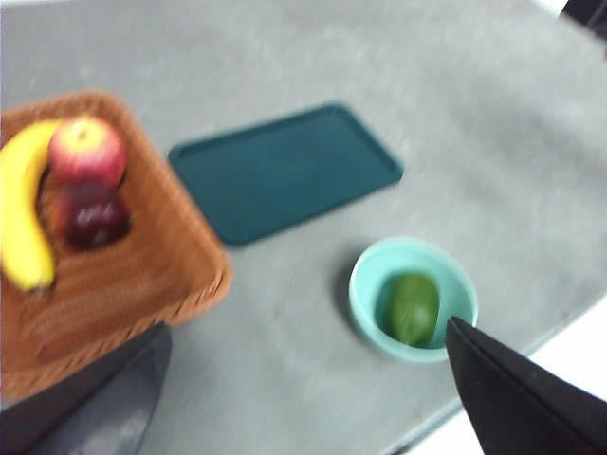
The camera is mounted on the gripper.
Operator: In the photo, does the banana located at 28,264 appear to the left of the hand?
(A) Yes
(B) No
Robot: A
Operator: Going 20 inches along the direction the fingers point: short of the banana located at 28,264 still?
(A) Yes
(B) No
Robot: B
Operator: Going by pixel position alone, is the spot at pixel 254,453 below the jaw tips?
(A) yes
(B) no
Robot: A
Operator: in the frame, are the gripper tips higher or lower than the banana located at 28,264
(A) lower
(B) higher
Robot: A
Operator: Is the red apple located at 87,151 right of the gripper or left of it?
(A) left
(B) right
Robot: A
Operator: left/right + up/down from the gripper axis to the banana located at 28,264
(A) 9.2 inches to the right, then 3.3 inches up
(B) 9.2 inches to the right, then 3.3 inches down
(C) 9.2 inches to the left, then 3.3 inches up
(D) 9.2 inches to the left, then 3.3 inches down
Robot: D
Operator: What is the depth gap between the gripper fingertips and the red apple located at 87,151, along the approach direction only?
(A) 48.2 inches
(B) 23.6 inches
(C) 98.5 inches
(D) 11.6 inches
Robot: D
